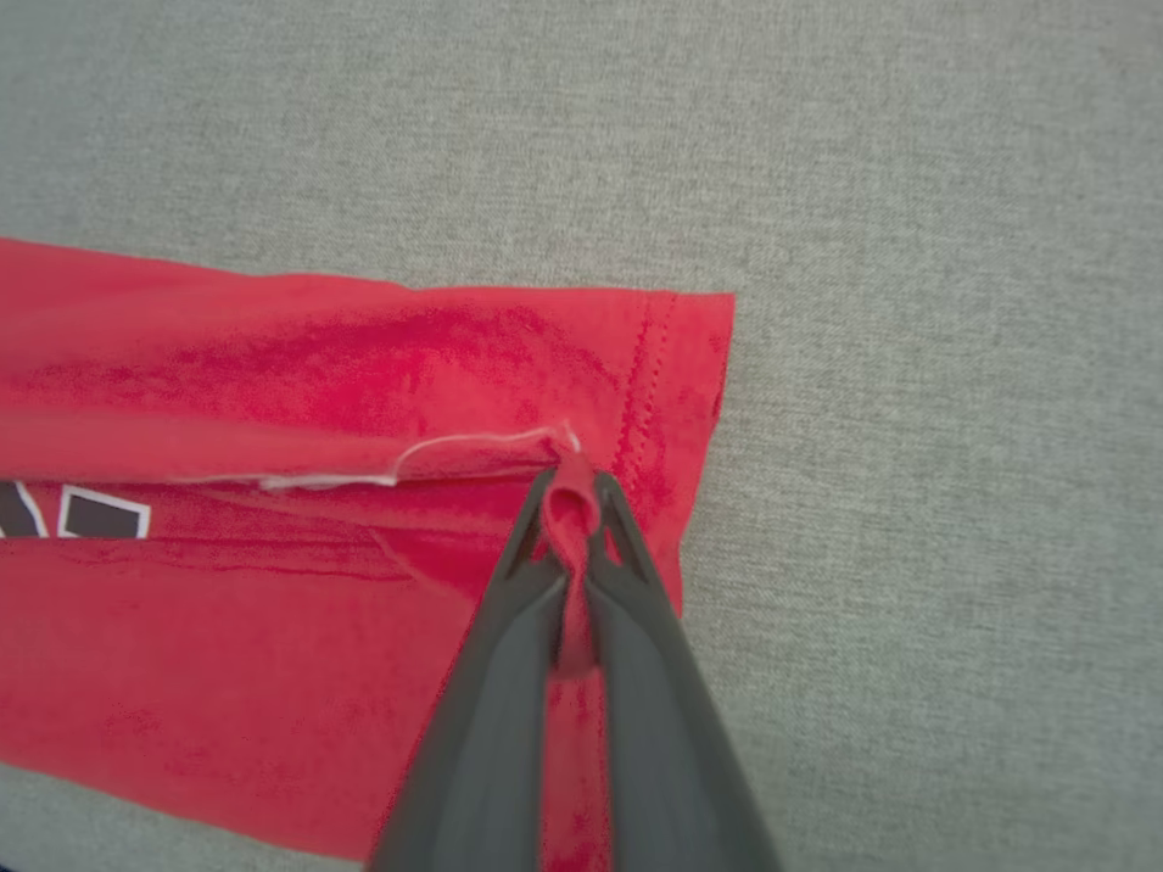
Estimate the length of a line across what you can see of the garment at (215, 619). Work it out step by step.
Actual span ≈ 13.9 cm
Endpoints: (195, 817), (250, 277)
Span in pixels = √((250 − 195)² + (817 − 277)²) = 543 px
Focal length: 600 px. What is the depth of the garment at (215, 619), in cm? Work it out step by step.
Distance from the camera = focal length × actual span / span in pixels = 600 × 13.9 / 543 = 15.4 cm
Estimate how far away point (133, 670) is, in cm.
15.0
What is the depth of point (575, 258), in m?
0.155
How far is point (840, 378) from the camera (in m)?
0.140
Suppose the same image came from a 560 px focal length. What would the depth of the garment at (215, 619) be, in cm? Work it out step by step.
Distance from the camera = focal length × actual span / span in pixels = 560 × 13.9 / 543 = 14.3 cm
